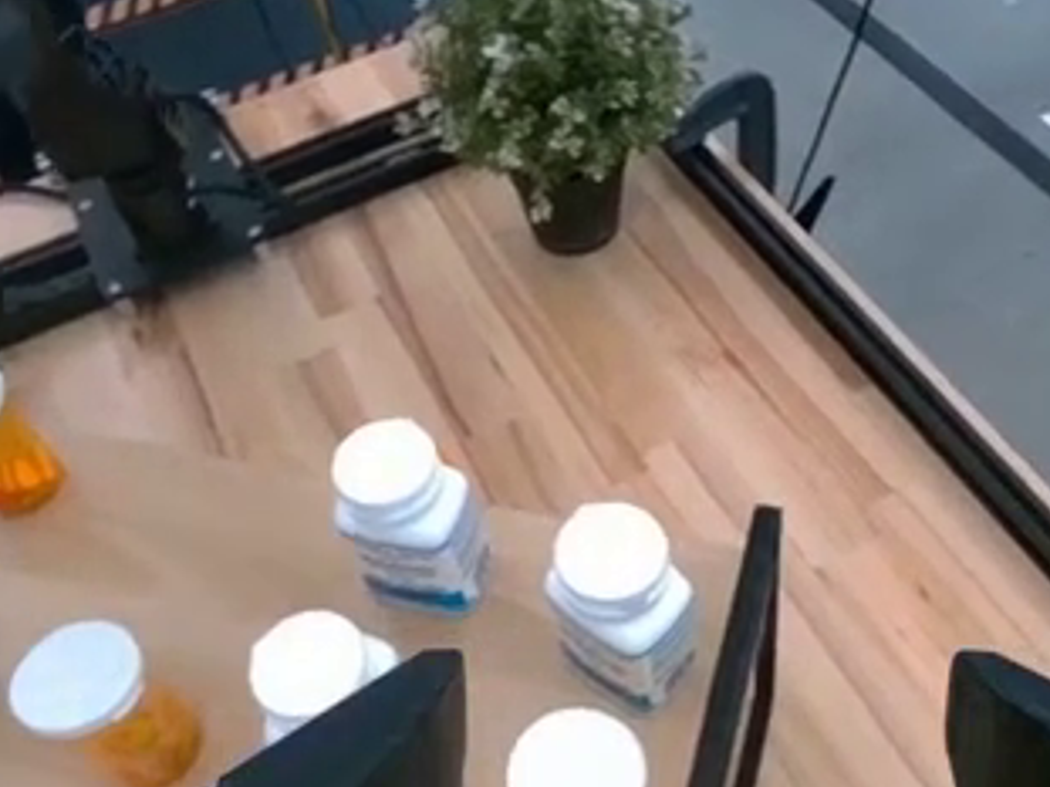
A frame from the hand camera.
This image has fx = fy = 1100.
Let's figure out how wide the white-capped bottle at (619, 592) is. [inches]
1.9 in
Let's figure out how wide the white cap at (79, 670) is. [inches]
1.9 in
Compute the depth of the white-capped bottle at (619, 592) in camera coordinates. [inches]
14.5 in
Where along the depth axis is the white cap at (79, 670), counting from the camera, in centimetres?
38.7 cm
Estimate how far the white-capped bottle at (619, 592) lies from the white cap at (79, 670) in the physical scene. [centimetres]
19.4 cm
